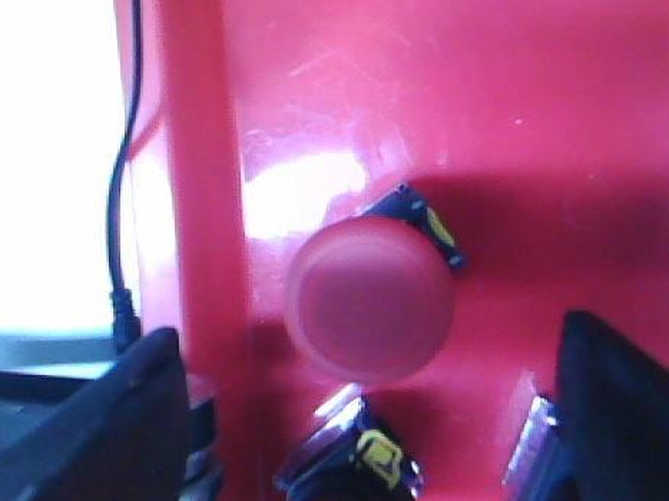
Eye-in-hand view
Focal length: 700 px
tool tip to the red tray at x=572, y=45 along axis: 0.123 m
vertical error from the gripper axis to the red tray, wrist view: 0.034 m up
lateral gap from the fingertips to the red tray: 0.060 m to the right
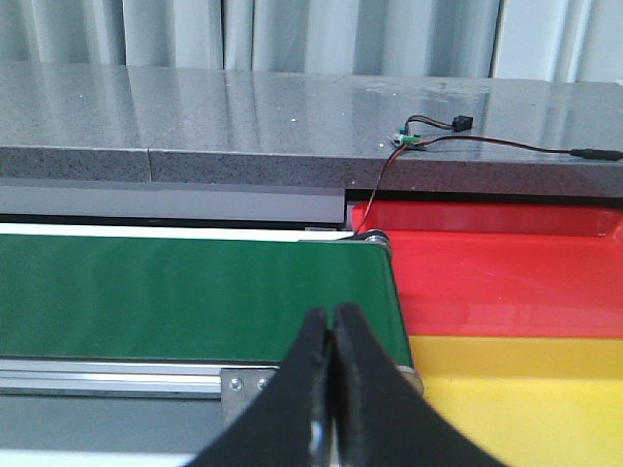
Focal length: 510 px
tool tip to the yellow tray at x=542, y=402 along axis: 0.189 m
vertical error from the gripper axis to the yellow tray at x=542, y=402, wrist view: 0.181 m down
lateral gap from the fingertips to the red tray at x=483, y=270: 0.153 m to the right
